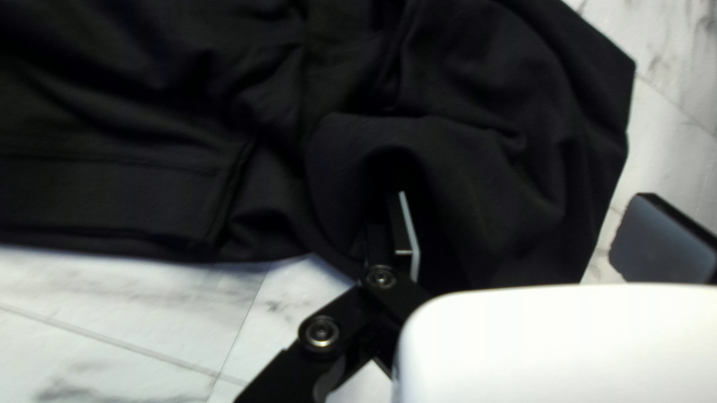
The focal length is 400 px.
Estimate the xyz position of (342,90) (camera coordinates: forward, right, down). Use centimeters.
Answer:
(19.9, -0.4, -5.7)

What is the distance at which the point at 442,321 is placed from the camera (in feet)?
0.238

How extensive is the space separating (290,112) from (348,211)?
5.1 centimetres

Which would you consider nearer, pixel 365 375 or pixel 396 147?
pixel 396 147

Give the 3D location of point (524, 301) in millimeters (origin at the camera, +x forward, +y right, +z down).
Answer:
(75, 33, 19)

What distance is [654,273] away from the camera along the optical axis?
5.04 inches

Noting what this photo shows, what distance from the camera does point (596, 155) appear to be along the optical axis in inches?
9.84

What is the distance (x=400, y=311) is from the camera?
92 millimetres

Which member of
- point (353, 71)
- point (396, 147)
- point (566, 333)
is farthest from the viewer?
point (353, 71)

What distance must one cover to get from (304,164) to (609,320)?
13.8 centimetres

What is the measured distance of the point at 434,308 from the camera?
0.250 feet

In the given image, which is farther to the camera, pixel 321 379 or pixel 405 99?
pixel 405 99

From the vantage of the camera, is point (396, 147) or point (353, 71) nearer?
point (396, 147)

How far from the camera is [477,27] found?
0.689ft

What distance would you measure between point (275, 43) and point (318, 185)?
64 millimetres

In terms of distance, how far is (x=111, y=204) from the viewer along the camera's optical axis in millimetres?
170

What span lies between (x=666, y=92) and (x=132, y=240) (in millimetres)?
403

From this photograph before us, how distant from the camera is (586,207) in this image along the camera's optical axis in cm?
23.9

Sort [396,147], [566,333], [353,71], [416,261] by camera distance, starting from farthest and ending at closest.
[353,71] > [396,147] > [416,261] > [566,333]

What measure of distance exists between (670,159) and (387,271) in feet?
1.115

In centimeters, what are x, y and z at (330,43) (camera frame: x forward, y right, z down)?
(20.5, -1.0, -8.3)

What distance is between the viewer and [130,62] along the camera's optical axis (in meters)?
0.162

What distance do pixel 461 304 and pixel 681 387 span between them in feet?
0.111
